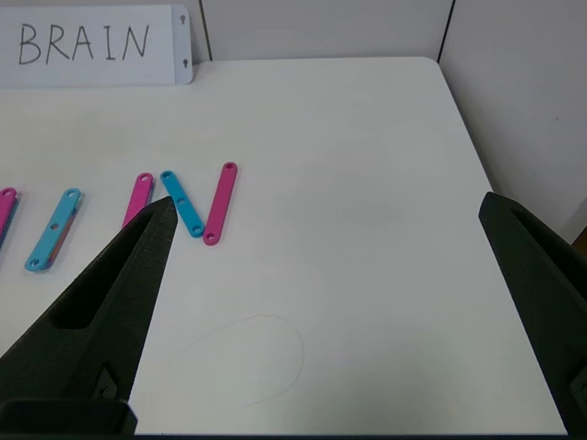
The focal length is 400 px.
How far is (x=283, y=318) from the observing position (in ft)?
1.249

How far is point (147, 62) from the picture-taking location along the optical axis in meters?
0.641

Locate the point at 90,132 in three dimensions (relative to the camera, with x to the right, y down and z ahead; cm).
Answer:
(-29.1, -12.5, 57.4)

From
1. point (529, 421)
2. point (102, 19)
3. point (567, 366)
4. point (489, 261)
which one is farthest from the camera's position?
point (102, 19)

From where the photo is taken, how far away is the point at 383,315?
1.243 feet

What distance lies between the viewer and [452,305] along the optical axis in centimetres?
38.3

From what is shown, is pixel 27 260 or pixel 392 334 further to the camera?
pixel 27 260

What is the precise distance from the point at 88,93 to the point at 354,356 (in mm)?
575

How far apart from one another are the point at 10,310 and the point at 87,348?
411 millimetres

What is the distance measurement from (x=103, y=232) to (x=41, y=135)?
229 mm

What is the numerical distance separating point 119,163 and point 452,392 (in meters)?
0.471

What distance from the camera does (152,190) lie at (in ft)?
1.622

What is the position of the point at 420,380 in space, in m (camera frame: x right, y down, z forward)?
(0.109, 0.138, 0.338)

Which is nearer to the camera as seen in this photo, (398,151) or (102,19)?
(398,151)

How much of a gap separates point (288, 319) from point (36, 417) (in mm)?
328

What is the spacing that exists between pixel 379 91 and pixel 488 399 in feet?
1.497

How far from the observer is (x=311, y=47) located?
0.674 meters

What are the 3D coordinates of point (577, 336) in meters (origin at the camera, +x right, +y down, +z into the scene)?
(0.059, 0.024, 0.081)

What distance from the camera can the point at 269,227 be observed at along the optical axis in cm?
45.3

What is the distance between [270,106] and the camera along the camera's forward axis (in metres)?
0.601

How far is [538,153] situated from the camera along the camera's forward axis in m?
0.459

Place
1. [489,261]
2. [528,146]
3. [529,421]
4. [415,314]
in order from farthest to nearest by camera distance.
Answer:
1. [528,146]
2. [489,261]
3. [415,314]
4. [529,421]

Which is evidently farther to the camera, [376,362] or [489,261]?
[489,261]
